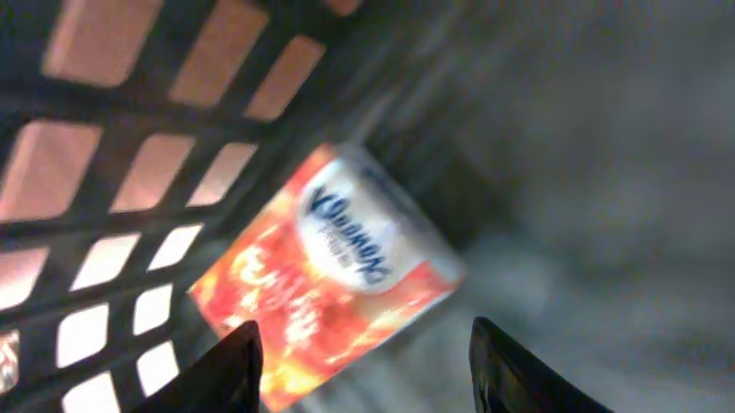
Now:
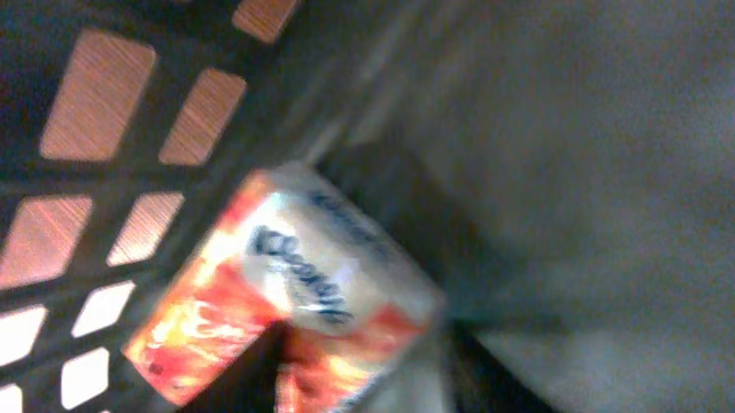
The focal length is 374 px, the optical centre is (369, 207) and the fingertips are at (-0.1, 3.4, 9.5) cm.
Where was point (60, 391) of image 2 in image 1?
[133, 317]
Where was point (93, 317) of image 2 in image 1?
[167, 253]
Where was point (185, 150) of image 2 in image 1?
[265, 108]
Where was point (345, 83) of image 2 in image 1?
[406, 54]
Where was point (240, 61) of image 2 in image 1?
[323, 30]
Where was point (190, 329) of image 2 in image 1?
[246, 275]
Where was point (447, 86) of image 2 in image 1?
[495, 63]
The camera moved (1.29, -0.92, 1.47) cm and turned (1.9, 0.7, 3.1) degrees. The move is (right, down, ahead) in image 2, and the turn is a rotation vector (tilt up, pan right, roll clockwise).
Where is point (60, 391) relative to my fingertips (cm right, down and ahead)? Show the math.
Same point in image 1: (133, 317)
Lens distortion: small
With the camera's turn undone = (133, 317) rotated by (-1.9, -0.7, -3.1) degrees = (131, 345)
Shift in x = 131 - 60 = 71 px
Pixels from centre = 131 - 369 = -238 px
Depth = (focal length · move right - pixels from centre · move ahead) / shift = (374 · 1.29 - (-238) · 1.47) / 71 = (482.46 - (-349.86)) / 71 = 832.32 / 71 = 11.7 cm
Right of the camera ≈ -9.8 cm
Down from the camera ≈ 5.9 cm
Offset = (right, down, depth) - fingertips = (-9.8, 5.9, 11.7) - (-0.1, 3.4, 9.5) = (-9.7, 2.5, 2.2) cm
Between the fingers? no
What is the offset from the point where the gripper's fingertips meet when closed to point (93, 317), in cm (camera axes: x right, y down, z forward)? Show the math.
Same point in image 1: (167, 253)
Lens distortion: small
With the camera's turn undone = (167, 253) rotated by (-1.9, -0.7, -3.1) degrees = (163, 277)
Shift in x = 163 - 93 = 70 px
Pixels from centre = 163 - 369 = -206 px
Depth = (focal length · move right - pixels from centre · move ahead) / shift = (374 · 1.29 - (-206) · 1.47) / 70 = (482.46 - (-302.82)) / 70 = 785.28 / 70 = 11.2 cm
Right of the camera ≈ -8.4 cm
Down from the camera ≈ 3.4 cm
Offset = (right, down, depth) - fingertips = (-8.4, 3.4, 11.2) - (-0.1, 3.4, 9.5) = (-8.3, 0.0, 1.7) cm
Between the fingers? no
